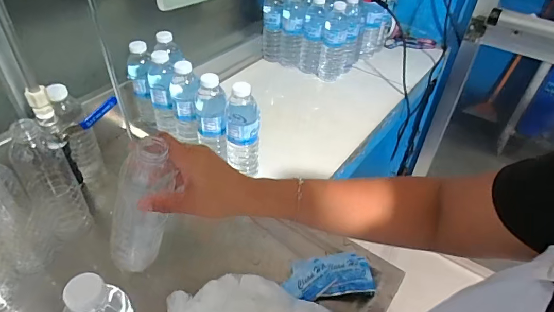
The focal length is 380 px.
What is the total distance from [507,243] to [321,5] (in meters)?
0.753

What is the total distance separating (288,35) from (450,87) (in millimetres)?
617

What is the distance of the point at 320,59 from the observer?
1045 millimetres

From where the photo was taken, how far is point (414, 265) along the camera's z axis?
1.843 ft

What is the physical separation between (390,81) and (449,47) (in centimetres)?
27.1

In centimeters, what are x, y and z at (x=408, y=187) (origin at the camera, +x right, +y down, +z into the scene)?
(14.3, 3.4, 40.7)

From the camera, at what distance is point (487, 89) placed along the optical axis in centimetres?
216.2

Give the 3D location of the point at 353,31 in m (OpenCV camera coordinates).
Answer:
(0.199, -0.325, 0.975)

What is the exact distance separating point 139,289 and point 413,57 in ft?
3.436

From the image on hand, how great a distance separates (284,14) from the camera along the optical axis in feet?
3.295

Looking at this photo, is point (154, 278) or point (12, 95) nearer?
point (154, 278)

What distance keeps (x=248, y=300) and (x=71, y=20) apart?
921 mm

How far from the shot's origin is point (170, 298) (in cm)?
47.6

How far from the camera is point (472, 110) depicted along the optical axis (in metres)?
2.231

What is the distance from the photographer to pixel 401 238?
41.7 cm

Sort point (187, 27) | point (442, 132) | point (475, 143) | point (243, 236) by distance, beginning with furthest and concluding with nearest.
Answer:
point (475, 143) → point (442, 132) → point (187, 27) → point (243, 236)

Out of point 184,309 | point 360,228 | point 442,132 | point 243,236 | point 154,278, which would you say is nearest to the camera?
point 360,228

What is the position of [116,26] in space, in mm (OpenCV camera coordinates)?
(-447, -361, 1045)

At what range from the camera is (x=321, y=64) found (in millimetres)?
1046

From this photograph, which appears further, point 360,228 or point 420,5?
point 420,5

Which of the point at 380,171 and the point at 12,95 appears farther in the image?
the point at 380,171

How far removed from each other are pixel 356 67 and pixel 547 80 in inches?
54.29

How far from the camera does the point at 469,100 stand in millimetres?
2207
